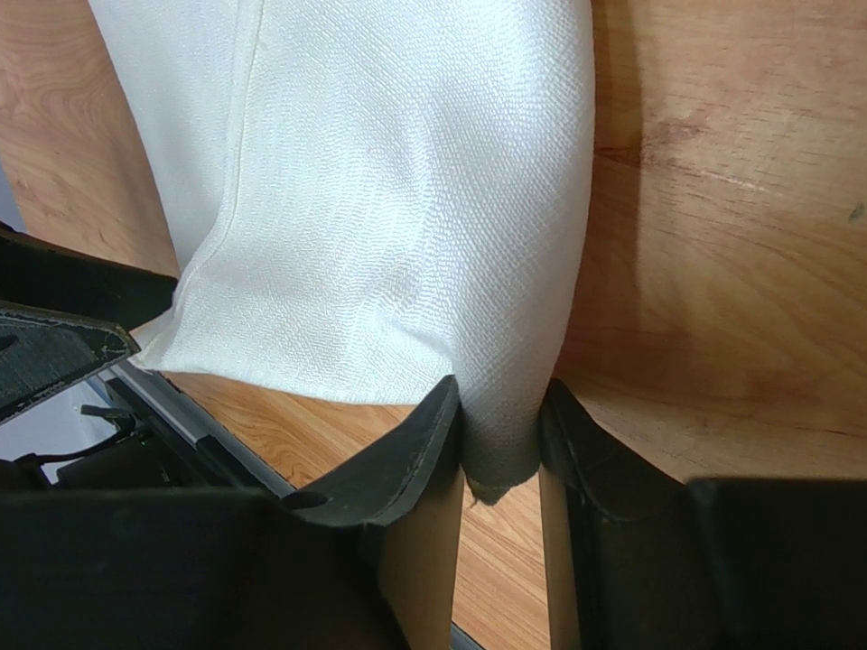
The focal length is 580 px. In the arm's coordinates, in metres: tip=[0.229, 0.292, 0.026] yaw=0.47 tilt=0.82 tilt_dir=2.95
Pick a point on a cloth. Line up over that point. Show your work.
Cloth: at (380, 204)
Spot straight below the gripper: (532, 370)
Error right in the image ≈ -0.044 m
Error up in the image ≈ 0.041 m
Image right, in the arm's axes = (cos(yaw), sin(yaw)) = (cos(0.47), sin(0.47)) = (0.892, 0.453)
Image up, in the arm's axes = (-sin(yaw), cos(yaw)) = (-0.453, 0.892)
Move = error right * image right + error up * image up = -0.044 * (0.892, 0.453) + 0.041 * (-0.453, 0.892) = (-0.058, 0.017) m
Target = tip + move = (0.229, 0.292) + (-0.058, 0.017) = (0.171, 0.309) m
Distance to move = sqrt((-0.058)^2 + 0.017^2) = 0.060 m
Lined up before moving (within 0.02 m)? 0.060 >= 0.02, so no
